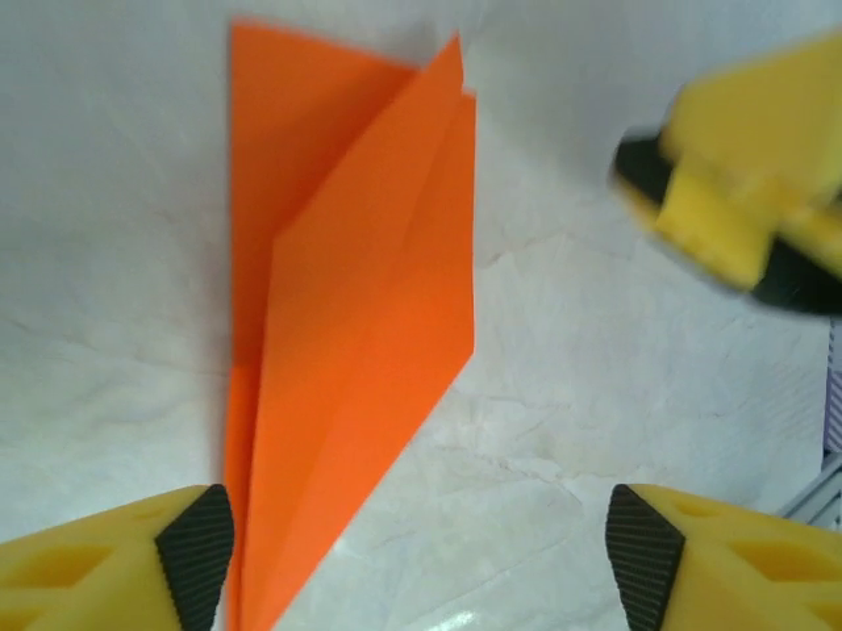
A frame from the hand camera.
Relative to my fingers, the paper plane is on my left.
The depth at the paper plane is 18.0cm.
